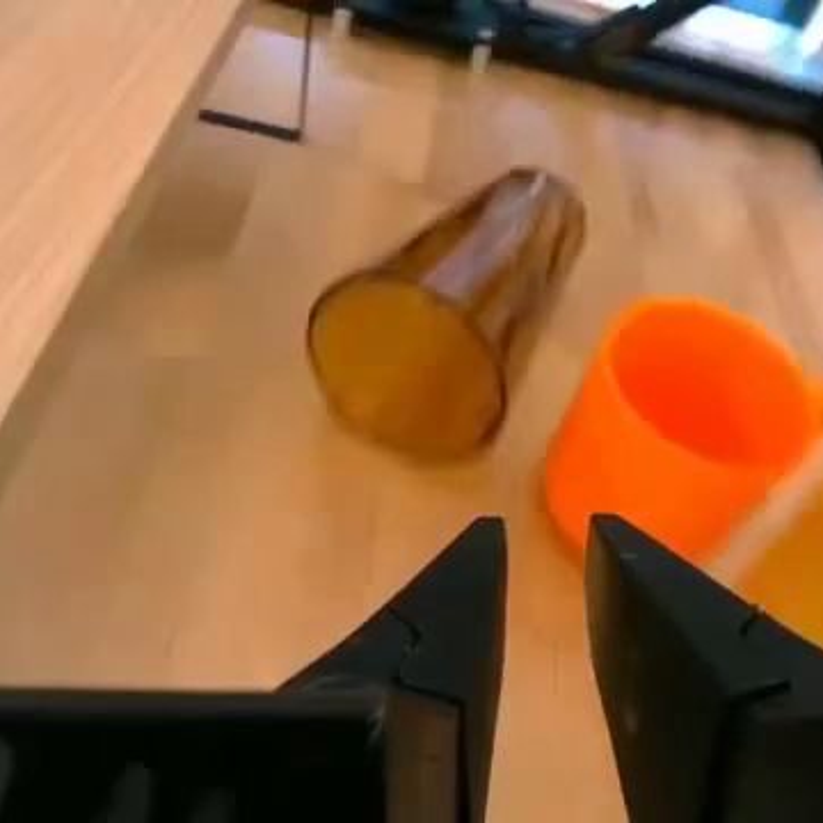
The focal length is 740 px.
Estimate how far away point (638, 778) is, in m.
0.080
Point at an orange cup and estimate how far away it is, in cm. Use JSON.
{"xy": [698, 414], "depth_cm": 32.0}
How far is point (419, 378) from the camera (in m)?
0.302
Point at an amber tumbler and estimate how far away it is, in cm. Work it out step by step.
Pixel: (424, 323)
Edge pixels: (369, 265), (532, 338)
Size in the image = √((532 - 369)² + (338 - 265)²) = 179 px
True size ≈ 7.1 cm
Depth = focal length · true size / size in the image = 740 · 7.1 / 179 = 29.4 cm
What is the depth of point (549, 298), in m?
0.339
